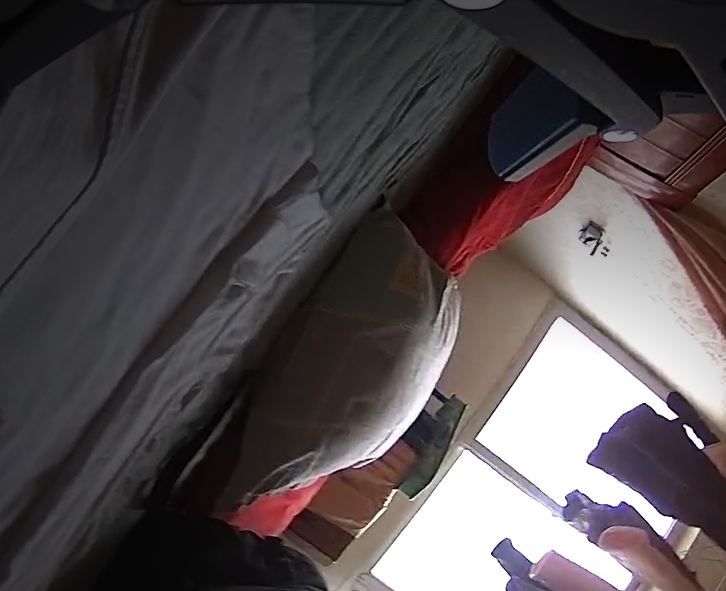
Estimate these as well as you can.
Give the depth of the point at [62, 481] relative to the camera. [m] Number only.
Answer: 0.34
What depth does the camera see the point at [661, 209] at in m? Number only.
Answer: 1.67
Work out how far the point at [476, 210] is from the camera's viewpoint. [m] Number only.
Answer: 0.97
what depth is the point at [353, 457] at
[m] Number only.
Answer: 0.92
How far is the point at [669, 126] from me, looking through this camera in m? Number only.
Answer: 1.37
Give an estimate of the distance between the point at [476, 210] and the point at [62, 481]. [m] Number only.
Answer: 0.77
